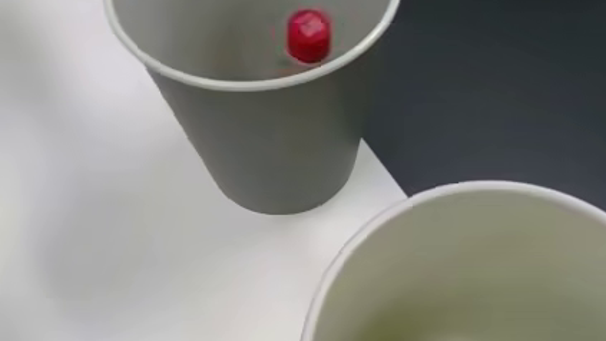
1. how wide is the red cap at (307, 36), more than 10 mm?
yes
